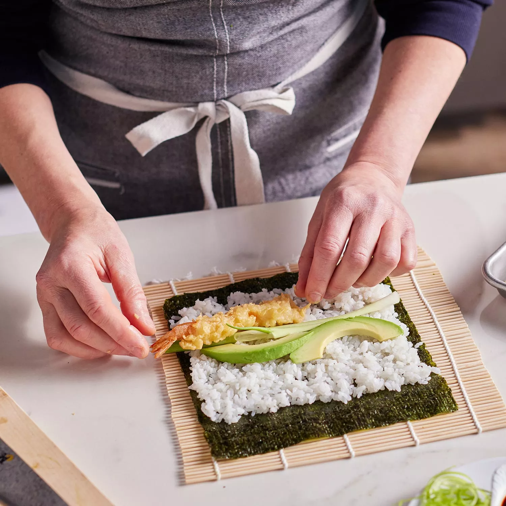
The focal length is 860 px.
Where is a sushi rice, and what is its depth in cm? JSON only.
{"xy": [307, 377], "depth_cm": 65.0}
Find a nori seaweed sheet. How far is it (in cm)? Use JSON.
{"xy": [315, 412], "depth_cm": 62.6}
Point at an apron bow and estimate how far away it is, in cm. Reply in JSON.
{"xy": [202, 141], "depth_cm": 81.7}
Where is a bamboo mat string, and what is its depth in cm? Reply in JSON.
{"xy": [449, 353], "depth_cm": 66.8}
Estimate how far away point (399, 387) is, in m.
0.637
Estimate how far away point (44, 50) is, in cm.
84.5
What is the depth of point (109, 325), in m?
0.641
